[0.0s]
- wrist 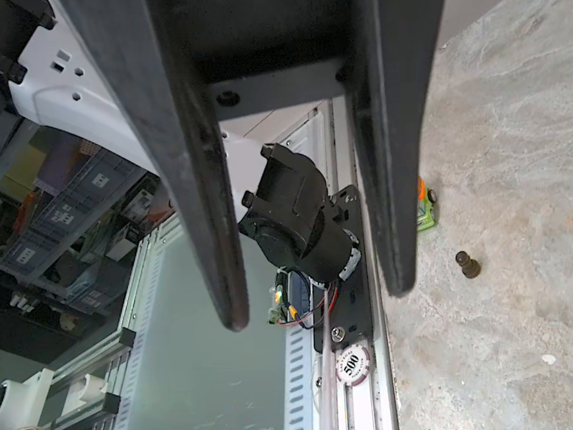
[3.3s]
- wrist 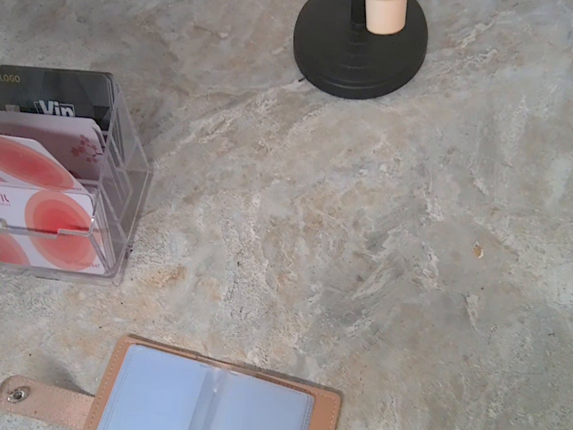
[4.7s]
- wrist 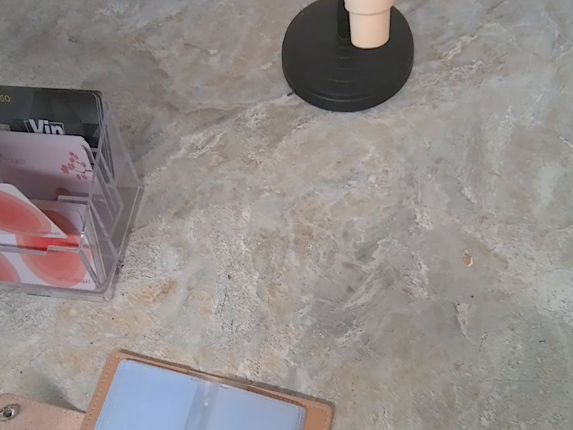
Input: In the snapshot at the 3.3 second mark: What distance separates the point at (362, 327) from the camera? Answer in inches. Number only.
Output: 11.5
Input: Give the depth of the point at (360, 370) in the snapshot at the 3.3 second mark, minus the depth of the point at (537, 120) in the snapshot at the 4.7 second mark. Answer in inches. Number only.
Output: -3.3
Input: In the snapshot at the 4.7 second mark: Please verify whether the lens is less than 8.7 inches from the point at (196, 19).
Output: no
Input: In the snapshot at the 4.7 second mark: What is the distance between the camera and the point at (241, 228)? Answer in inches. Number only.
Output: 13.7
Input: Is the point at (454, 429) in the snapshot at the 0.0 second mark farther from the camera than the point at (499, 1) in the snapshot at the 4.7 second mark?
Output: no
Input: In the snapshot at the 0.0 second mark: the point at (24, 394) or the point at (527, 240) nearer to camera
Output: point at (527, 240)
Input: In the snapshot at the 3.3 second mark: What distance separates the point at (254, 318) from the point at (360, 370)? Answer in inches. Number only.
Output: 3.2
